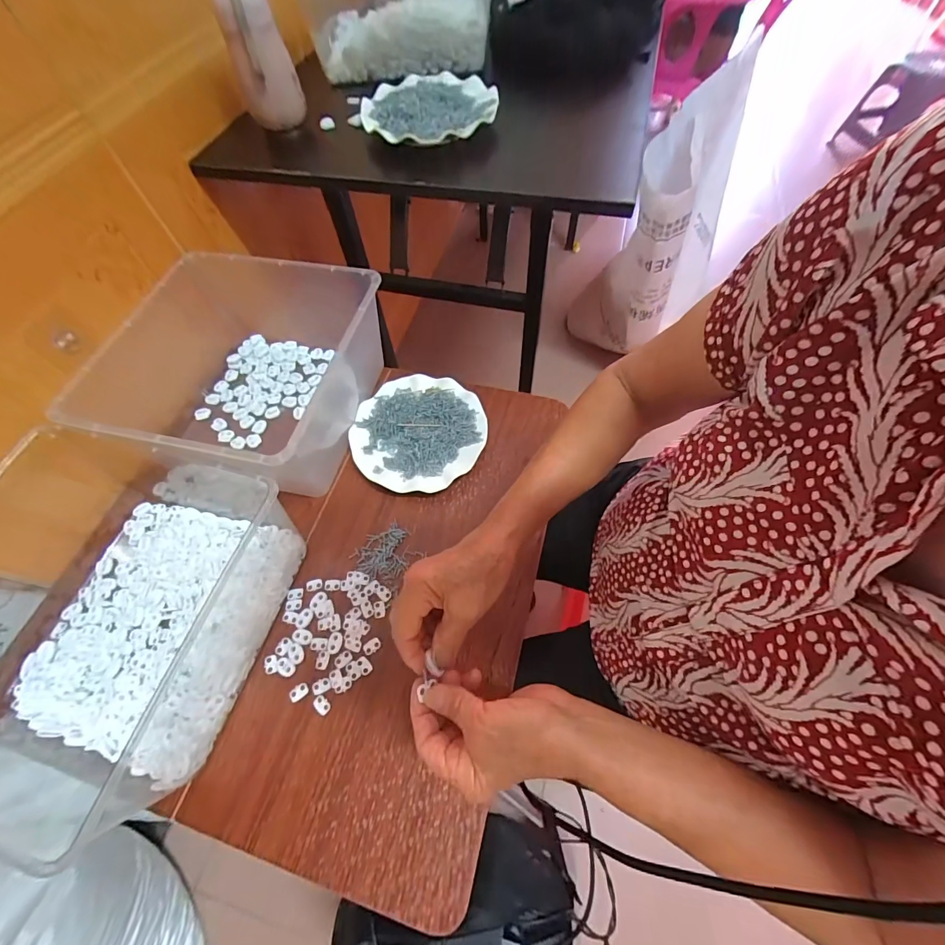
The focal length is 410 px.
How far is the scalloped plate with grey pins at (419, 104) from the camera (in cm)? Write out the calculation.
Edge pixels: (357, 116), (498, 102)
True size: about 19.2 cm
Size in the image = sqrt((498 - 357)^2 + (116 - 102)^2) = 142 px
Distance = focal length * true size / size in the image = 410 * 19.2 / 142 = 55.4 cm
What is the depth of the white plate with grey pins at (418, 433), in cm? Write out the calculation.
Edge pixels: (348, 433), (487, 433)
True size: about 19.2 cm
Size in the image = 487 - 348 = 139 px
Distance = focal length * true size / size in the image = 410 * 19.2 / 139 = 56.6 cm
